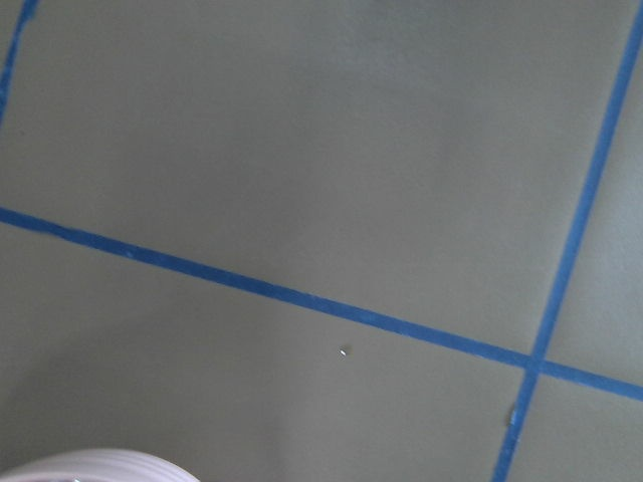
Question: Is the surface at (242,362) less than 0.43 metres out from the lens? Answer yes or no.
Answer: Yes

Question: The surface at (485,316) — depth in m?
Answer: Close to 0.321 metres.

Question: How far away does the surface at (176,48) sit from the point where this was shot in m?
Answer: It's 0.311 metres away.

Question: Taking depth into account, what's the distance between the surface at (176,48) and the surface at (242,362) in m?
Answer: Roughly 0.216 metres in a straight line.

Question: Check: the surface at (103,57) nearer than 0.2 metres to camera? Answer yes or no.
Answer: No

